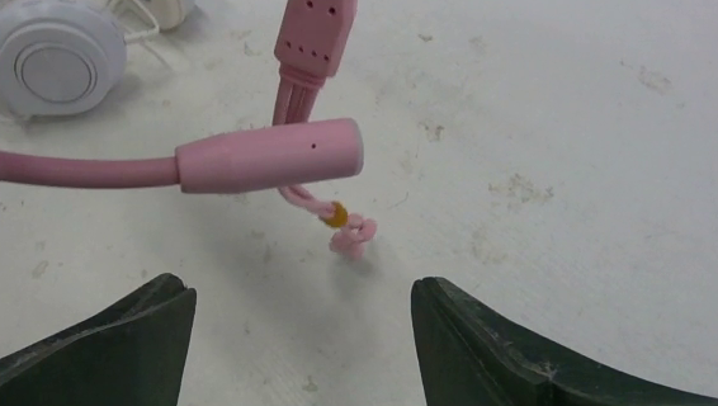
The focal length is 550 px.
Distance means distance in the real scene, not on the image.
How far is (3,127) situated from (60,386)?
0.375 metres

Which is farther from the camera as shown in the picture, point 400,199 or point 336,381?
point 400,199

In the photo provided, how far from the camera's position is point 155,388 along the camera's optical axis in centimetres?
11.2

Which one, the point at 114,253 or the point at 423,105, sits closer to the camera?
the point at 114,253

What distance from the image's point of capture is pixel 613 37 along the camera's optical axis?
16.71 inches

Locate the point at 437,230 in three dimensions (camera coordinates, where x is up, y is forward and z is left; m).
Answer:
(-0.016, 0.323, -0.044)

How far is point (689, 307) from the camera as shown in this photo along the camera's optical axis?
29.6 cm

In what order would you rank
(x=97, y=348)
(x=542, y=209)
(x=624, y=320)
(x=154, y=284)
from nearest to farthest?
1. (x=97, y=348)
2. (x=154, y=284)
3. (x=624, y=320)
4. (x=542, y=209)

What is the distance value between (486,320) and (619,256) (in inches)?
9.27

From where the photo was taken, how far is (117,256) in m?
0.310

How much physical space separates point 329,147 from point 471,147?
199mm

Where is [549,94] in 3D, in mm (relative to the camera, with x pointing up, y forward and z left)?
(74, 389, -129)

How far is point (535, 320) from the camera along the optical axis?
0.953 feet

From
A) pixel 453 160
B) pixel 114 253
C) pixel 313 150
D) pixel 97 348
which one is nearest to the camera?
pixel 97 348

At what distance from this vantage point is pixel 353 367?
274 millimetres

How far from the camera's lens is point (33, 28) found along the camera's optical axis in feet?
1.053

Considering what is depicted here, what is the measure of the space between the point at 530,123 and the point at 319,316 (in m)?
0.193

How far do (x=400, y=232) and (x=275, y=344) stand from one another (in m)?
0.096

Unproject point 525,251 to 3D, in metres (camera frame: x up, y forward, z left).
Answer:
(-0.027, 0.315, -0.092)

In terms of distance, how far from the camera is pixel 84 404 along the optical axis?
0.078 metres

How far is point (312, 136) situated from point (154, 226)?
18.3cm

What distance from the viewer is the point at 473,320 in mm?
109

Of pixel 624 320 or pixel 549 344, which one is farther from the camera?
pixel 624 320
